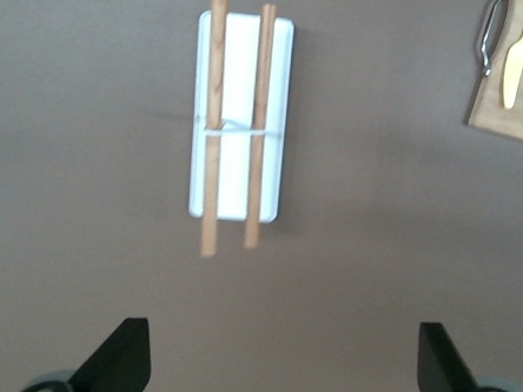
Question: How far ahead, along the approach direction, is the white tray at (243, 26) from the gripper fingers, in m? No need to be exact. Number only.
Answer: 0.37

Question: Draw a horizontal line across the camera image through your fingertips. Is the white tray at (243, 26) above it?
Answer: yes

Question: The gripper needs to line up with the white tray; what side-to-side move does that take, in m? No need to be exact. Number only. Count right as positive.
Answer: -0.07

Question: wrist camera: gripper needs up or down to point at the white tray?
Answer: up

